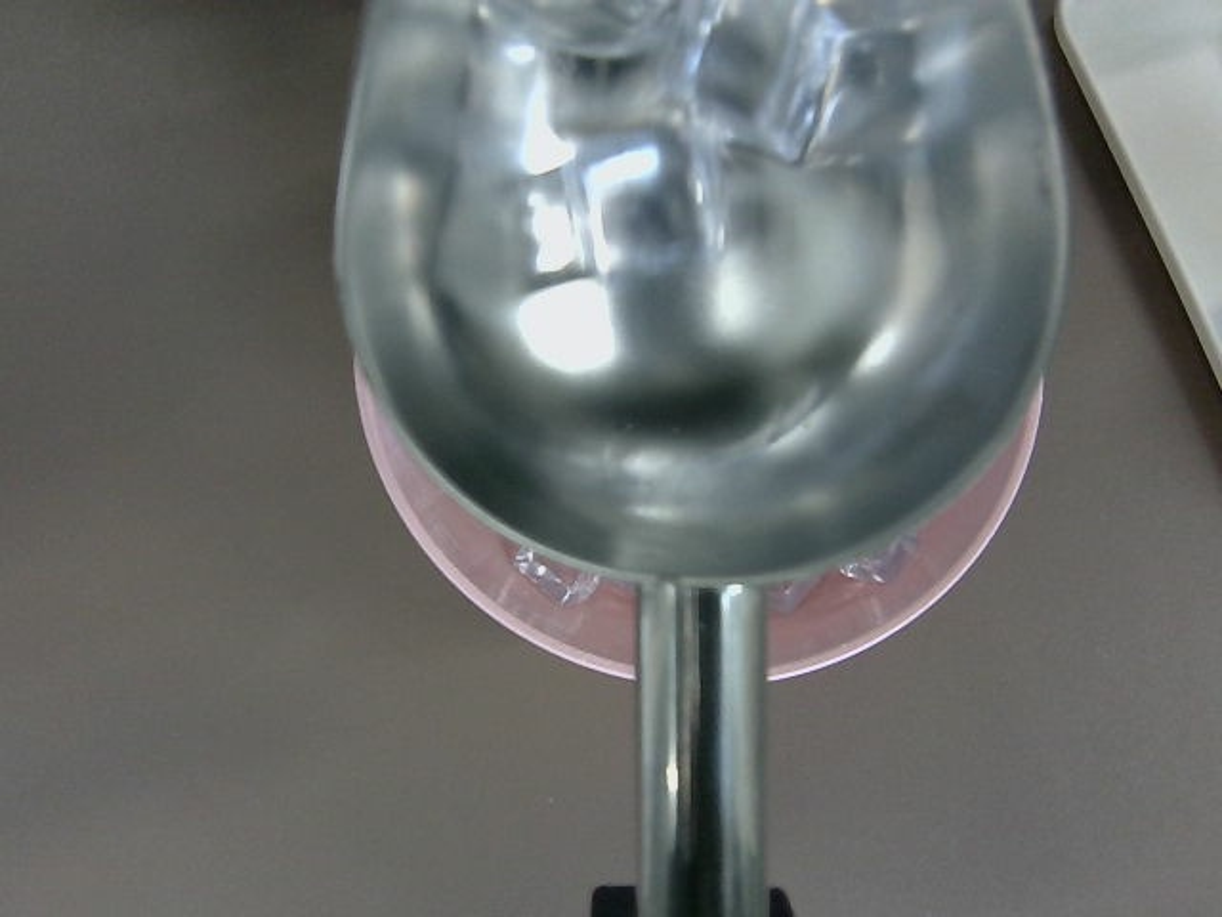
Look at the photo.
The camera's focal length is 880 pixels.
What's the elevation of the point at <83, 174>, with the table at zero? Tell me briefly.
It's 0.0 centimeters up.
